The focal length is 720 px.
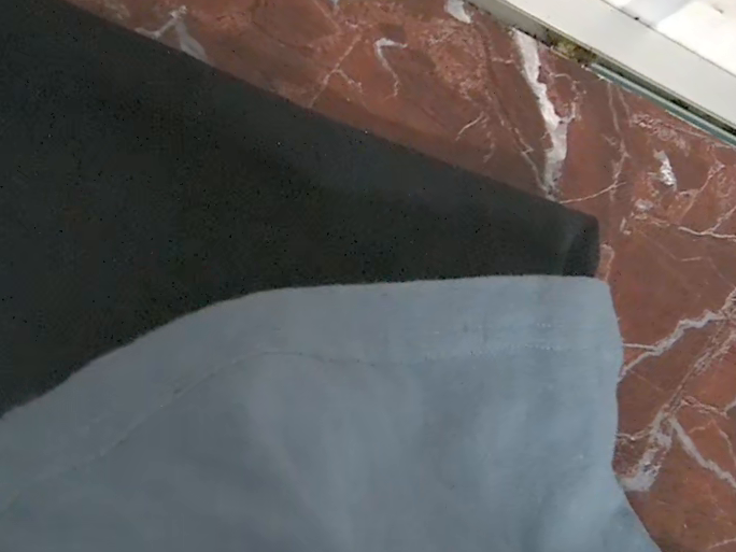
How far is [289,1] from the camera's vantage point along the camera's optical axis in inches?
8.97

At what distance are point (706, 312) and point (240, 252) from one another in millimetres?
189

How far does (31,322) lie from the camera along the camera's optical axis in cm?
17.4

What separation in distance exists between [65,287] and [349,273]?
0.240 feet

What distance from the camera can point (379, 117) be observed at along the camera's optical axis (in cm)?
23.6

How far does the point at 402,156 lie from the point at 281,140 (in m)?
0.04

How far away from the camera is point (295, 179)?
20.4cm

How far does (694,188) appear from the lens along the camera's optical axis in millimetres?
281

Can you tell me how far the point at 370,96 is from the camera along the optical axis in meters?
0.24

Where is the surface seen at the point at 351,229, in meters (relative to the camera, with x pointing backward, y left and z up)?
(-0.207, 0.004, 0.012)

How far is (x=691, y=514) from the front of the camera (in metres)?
0.27

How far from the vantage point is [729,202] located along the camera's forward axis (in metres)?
0.29

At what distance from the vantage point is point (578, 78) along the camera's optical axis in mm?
264

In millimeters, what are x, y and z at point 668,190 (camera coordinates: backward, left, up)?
(-277, -117, 31)

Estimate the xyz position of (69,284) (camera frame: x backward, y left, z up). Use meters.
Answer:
(-0.178, 0.072, -0.002)
